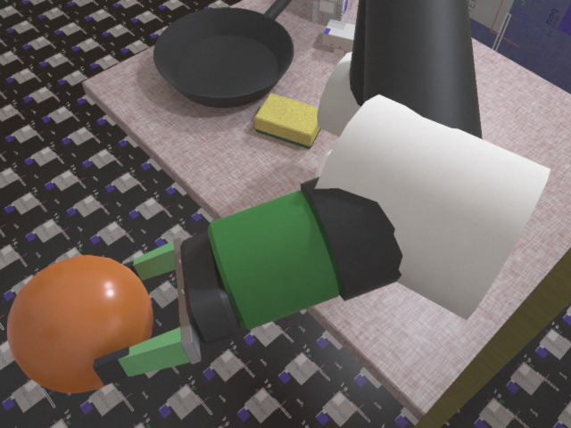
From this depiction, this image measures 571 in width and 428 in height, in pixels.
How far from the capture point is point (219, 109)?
893 millimetres

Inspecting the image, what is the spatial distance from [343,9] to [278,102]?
276 millimetres

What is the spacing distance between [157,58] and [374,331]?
1.887ft

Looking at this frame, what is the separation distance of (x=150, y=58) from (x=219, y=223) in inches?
28.79

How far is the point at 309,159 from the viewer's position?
2.734ft

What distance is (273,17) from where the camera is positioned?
38.41 inches

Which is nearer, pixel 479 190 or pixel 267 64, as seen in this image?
pixel 479 190

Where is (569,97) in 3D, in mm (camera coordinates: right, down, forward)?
(491, -201, 923)

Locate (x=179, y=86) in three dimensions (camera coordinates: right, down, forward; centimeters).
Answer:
(-18.2, -22.0, 91.8)

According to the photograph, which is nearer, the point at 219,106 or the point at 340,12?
the point at 219,106

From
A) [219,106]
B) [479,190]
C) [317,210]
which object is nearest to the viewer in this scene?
[479,190]

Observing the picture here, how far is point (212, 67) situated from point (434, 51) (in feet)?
2.132

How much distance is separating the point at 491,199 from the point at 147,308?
209mm

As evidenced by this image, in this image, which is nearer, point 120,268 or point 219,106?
point 120,268

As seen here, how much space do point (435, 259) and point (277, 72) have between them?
706 mm

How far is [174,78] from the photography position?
0.930 meters

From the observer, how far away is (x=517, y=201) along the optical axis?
28.5 cm

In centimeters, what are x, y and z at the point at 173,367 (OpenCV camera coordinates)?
(-32.5, 44.7, 154.9)

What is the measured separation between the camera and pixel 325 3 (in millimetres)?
989

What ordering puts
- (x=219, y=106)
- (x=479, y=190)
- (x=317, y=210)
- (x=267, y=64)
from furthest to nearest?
1. (x=267, y=64)
2. (x=219, y=106)
3. (x=317, y=210)
4. (x=479, y=190)

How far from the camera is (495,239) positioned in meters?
0.283

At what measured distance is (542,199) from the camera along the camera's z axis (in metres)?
0.795

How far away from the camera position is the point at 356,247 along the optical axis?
0.304 m
